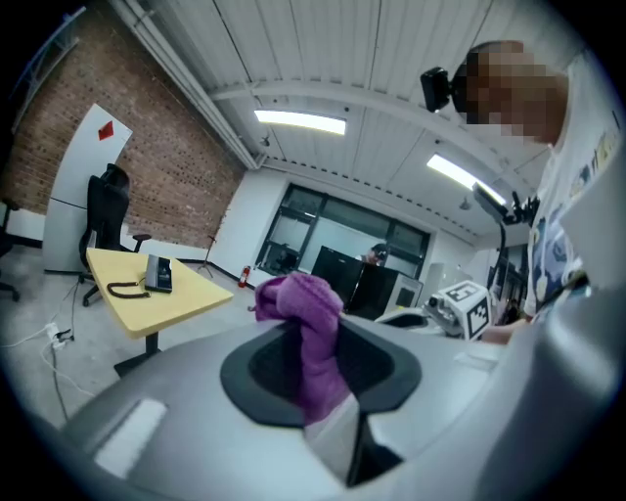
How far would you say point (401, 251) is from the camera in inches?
120.90

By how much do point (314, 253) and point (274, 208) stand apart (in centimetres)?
134.0

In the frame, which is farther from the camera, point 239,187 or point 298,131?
point 239,187

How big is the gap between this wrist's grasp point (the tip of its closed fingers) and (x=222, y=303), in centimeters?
76.4

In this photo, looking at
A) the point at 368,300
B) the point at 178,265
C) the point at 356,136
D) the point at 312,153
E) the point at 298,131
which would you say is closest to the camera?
the point at 178,265

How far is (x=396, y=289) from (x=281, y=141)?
2947 mm

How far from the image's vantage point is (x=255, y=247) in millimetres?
3046

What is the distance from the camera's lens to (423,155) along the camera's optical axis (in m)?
1.506

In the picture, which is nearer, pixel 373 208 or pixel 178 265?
pixel 178 265

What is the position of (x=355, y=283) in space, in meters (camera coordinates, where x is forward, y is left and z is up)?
(1.217, -0.361, -0.303)

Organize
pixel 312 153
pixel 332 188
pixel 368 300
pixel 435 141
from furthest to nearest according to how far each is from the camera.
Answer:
pixel 332 188, pixel 312 153, pixel 435 141, pixel 368 300

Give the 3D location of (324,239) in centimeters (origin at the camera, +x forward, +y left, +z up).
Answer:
(324.6, -24.4, 19.1)

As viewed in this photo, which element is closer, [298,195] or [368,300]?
[368,300]

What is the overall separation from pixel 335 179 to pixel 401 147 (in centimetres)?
148.8

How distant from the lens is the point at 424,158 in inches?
60.54

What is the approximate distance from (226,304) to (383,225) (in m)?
3.456

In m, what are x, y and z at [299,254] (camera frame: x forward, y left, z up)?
(3.201, 0.291, -0.153)

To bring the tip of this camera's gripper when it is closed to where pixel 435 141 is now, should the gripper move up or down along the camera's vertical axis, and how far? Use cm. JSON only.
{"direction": "up", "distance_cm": 131.0}

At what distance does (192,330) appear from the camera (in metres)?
1.097

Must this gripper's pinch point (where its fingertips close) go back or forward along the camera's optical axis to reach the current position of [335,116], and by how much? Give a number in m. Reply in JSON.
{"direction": "forward", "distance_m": 1.147}

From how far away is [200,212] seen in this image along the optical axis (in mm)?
2451

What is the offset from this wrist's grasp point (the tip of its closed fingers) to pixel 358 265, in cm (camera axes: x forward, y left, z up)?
(112.0, -37.9, -9.9)

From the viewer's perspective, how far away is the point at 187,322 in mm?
1147

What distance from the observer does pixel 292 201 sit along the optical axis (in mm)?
3429

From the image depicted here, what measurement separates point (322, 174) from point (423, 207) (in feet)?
7.404

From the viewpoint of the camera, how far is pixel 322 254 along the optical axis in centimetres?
127.4

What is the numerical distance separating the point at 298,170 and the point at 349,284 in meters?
2.719
